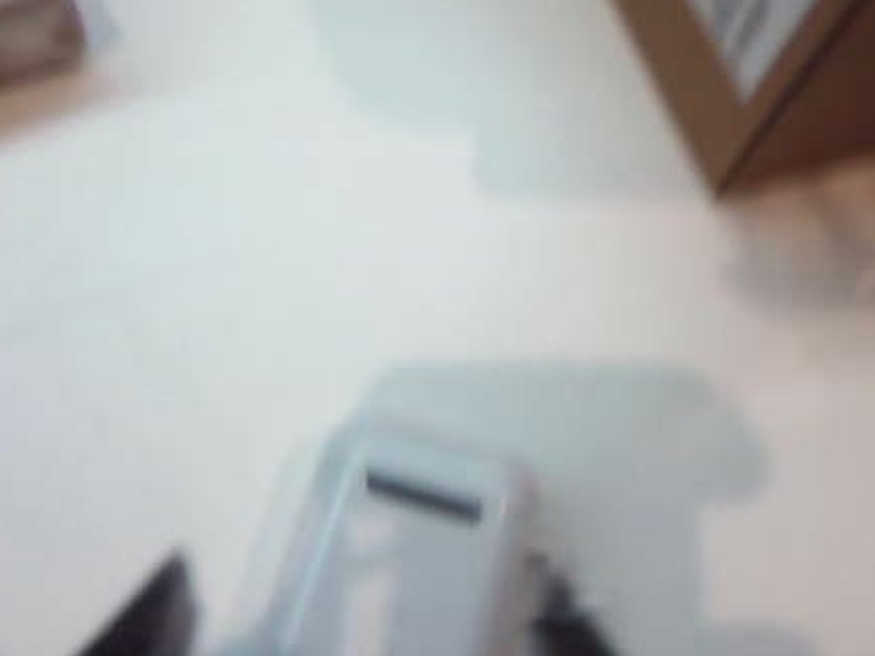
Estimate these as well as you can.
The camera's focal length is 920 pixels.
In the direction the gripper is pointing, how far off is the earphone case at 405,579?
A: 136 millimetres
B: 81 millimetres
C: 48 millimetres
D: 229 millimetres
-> C
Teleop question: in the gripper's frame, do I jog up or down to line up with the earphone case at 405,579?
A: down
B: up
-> A
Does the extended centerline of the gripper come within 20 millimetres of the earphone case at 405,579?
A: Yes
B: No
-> B
